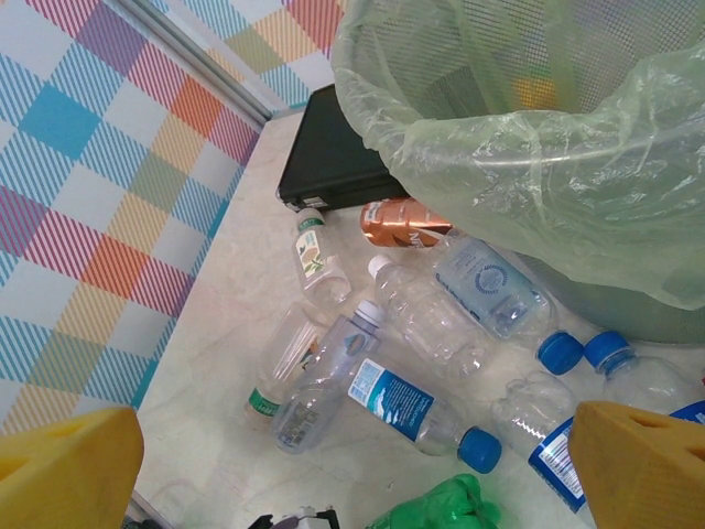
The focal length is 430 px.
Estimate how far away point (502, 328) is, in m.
0.362
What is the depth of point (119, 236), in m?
0.756
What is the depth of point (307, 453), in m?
0.485
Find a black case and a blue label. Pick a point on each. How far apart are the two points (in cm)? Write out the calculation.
Black case: pixel (332, 173), depth ≈ 57.0 cm
Blue label: pixel (386, 393), depth ≈ 39.4 cm
Offset across the image ≈ 24.4 cm
Depth offset = 57.0 − 39.4 = 17.6 cm
Straight-line distance = √(offset across the image² + depth offset²) = √(24.4² + 17.6²) = 30.1 cm
